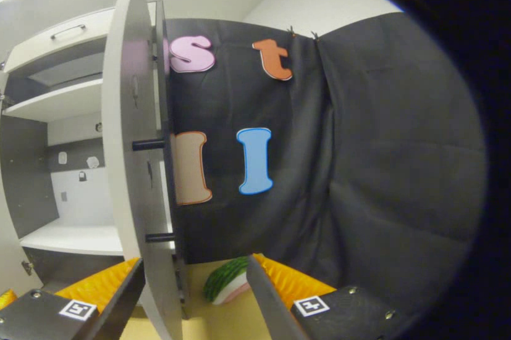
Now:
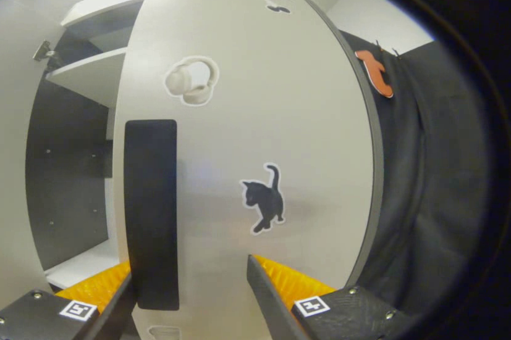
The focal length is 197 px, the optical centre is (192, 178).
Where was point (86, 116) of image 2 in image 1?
[32, 132]
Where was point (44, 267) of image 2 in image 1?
[18, 237]
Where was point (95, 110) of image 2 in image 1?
[37, 126]
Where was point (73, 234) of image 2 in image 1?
[33, 213]
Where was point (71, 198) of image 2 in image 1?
[29, 189]
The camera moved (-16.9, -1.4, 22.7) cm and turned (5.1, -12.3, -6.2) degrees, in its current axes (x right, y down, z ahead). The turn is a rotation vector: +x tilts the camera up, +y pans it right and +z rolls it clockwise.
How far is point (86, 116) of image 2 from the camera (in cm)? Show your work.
In image 1: (32, 132)
Lens distortion: too large to triangulate
Depth by eye ≈ 41.3 cm
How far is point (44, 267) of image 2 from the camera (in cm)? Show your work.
In image 1: (18, 237)
Lens distortion: too large to triangulate
Depth by eye ≈ 26.2 cm
